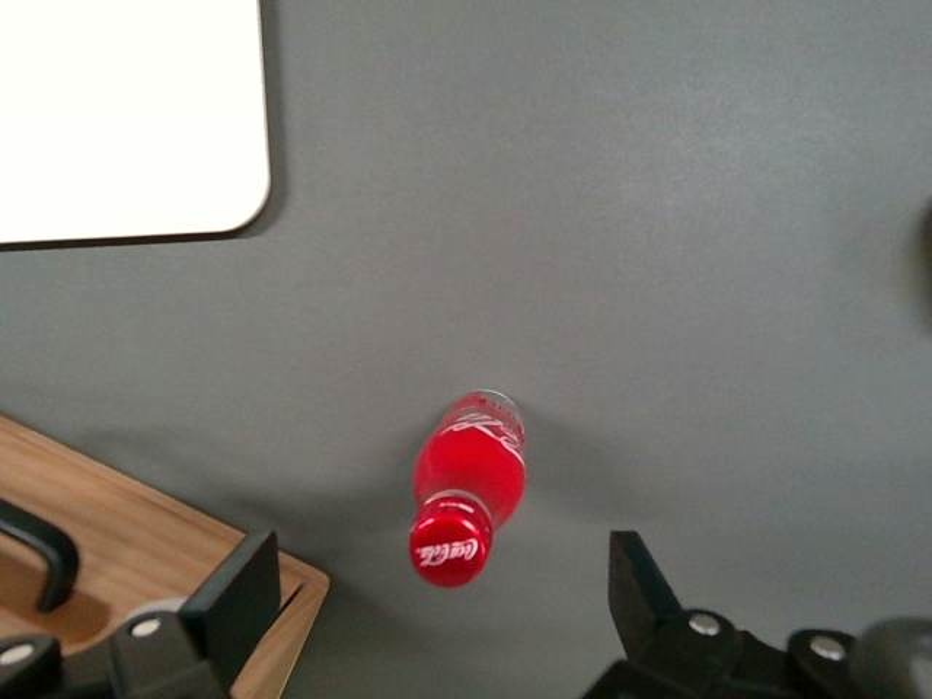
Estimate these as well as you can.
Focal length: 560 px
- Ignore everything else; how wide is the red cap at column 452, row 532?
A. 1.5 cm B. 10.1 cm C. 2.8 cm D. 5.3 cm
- C
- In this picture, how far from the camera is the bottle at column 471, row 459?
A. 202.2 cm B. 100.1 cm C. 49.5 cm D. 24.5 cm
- D
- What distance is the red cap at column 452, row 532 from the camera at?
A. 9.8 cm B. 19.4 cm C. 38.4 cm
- B
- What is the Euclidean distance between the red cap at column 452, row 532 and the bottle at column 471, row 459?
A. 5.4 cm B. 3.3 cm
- A
